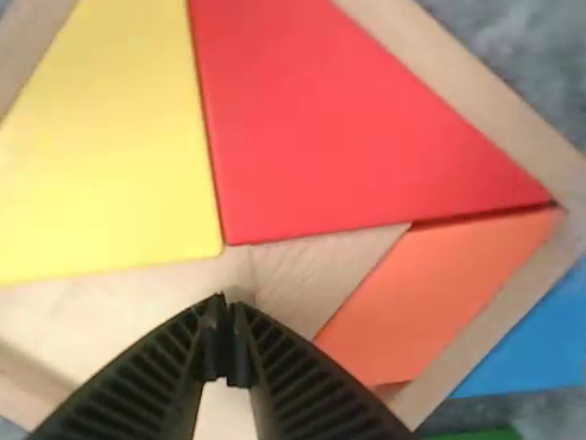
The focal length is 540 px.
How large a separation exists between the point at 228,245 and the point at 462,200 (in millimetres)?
51

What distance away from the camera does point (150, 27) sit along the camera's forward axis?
4.01 inches

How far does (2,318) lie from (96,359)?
2.3cm

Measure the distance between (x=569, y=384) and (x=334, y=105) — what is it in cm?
8.6

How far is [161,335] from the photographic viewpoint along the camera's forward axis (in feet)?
0.340

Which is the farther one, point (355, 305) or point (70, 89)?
point (355, 305)

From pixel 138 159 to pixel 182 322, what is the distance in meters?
0.035

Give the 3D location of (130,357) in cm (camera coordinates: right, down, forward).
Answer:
(-3.0, 2.5, 9.7)

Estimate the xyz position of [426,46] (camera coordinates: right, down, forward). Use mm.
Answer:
(26, -34, 108)

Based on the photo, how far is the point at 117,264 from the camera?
0.115m

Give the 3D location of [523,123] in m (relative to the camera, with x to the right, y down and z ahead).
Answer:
(0.046, -0.020, 0.113)

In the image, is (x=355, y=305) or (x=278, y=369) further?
(x=355, y=305)

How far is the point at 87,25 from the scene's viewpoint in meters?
0.100

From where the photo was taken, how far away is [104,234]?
11.3 cm

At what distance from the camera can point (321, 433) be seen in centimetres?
8.8

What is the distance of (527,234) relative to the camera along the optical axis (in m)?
0.121

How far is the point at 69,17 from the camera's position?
3.90 inches

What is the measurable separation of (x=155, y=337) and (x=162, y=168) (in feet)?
0.112

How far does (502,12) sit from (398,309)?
0.066 meters

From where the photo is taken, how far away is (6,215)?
0.109m
